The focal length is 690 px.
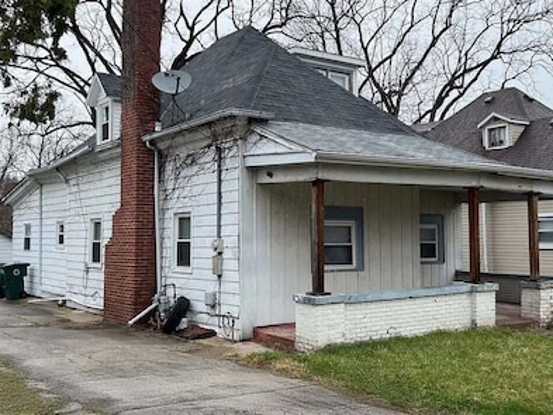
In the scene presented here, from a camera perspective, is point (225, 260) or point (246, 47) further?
point (246, 47)

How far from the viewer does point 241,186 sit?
1003cm

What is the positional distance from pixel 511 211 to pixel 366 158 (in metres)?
10.1

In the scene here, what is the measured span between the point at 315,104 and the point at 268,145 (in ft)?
8.66

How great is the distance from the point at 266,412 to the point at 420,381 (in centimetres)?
188

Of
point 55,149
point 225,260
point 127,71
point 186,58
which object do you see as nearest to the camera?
point 225,260

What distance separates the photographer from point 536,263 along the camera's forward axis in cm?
1161

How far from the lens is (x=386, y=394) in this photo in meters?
6.68

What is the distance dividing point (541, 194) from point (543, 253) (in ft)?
18.1

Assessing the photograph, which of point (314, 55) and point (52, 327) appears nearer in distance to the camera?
point (52, 327)

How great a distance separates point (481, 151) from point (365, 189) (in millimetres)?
9842

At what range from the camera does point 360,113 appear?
41.2 feet

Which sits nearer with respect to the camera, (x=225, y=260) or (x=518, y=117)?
(x=225, y=260)

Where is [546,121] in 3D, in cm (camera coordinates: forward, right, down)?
(1931, 762, -242)

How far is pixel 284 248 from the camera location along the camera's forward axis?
10523 mm

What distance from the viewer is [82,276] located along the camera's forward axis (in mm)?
14955

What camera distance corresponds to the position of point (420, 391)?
6.68 metres

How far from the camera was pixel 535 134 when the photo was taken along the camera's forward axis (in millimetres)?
19216

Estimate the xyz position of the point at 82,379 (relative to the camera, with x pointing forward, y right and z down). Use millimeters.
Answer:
(7387, -2080, 1839)

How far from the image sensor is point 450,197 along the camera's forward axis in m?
13.5

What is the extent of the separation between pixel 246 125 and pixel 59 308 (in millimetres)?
7693

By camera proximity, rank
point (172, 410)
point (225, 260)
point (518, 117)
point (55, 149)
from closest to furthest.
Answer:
point (172, 410), point (225, 260), point (518, 117), point (55, 149)

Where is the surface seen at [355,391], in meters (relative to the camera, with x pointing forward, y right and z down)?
(6.90, 0.79, 1.85)
